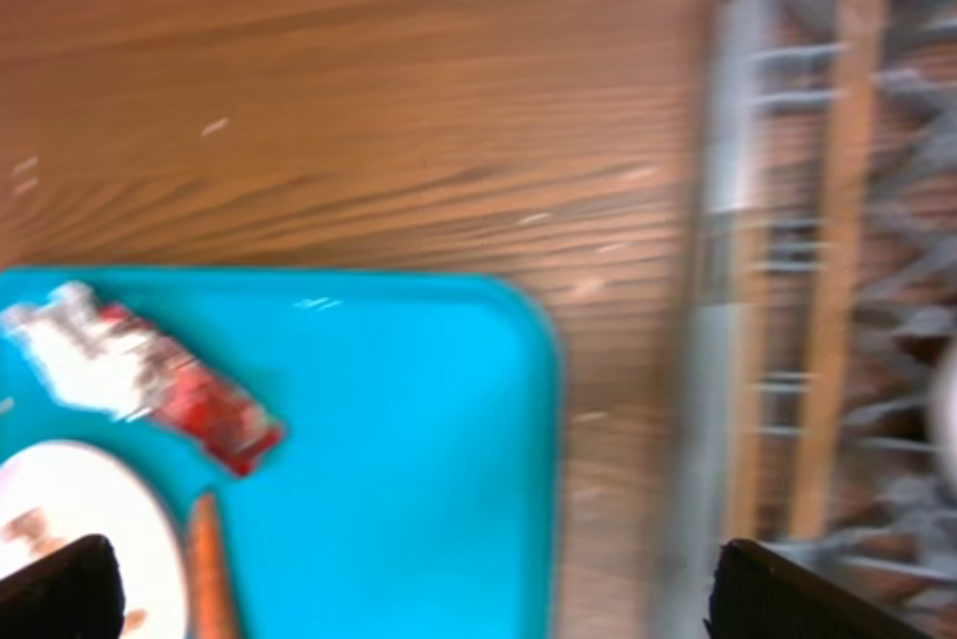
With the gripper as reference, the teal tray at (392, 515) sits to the left.
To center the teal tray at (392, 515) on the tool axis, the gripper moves 1.4 centimetres to the left and 16.1 centimetres down.
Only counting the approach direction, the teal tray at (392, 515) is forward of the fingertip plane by 20.5 centimetres.
